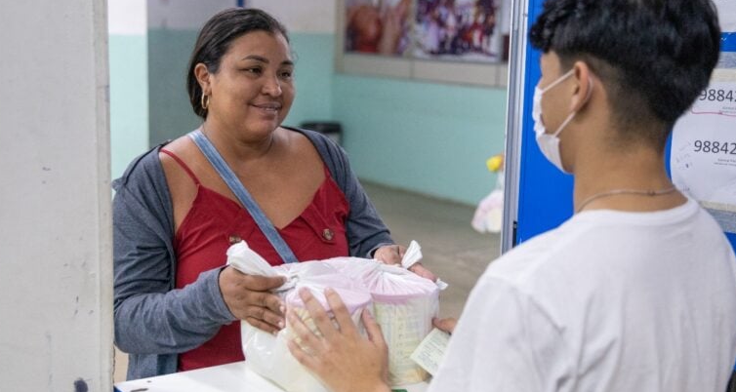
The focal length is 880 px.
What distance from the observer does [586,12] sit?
108cm

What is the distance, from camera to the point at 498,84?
761 cm

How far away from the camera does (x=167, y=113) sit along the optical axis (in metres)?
8.10

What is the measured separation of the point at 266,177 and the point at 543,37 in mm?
1146

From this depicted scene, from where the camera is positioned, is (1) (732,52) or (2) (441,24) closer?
(1) (732,52)

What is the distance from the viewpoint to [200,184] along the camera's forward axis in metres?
2.06

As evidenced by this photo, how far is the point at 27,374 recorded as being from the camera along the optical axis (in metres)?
1.50

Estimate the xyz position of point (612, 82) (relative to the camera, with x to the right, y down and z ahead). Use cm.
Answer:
(30, -14, 108)

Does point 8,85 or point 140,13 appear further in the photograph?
point 140,13

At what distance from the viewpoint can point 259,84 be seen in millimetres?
2137

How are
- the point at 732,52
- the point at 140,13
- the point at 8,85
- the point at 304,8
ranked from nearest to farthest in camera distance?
the point at 8,85, the point at 732,52, the point at 140,13, the point at 304,8

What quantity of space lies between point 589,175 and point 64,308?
0.92m

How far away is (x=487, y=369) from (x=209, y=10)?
7700mm

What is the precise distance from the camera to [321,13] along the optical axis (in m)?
9.15

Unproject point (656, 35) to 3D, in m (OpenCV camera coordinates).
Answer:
(0.35, -0.19, 1.06)

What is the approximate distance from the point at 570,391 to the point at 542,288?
14 centimetres

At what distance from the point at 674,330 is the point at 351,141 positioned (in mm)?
8349

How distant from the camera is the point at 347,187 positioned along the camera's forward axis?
2331 millimetres

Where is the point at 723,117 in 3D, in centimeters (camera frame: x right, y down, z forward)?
(77, -17, 188)

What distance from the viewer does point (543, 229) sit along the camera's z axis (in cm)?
221

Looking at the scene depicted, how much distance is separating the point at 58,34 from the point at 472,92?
6.54 m

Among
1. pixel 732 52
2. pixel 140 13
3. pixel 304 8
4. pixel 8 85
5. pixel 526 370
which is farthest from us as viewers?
pixel 304 8

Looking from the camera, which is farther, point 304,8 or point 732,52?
point 304,8
